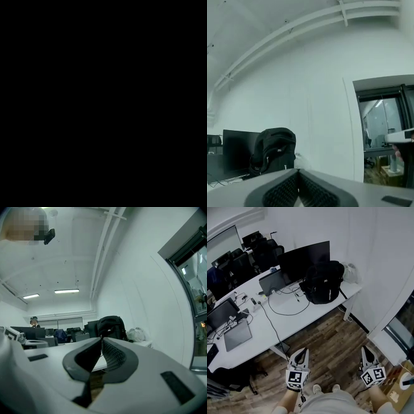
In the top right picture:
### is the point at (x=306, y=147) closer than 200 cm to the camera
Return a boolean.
True

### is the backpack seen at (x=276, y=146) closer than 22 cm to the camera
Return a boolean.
False

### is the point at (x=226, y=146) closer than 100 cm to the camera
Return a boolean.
True

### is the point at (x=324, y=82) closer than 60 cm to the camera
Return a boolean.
False

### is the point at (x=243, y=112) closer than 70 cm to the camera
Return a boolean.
False

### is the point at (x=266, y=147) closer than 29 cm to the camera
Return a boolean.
False

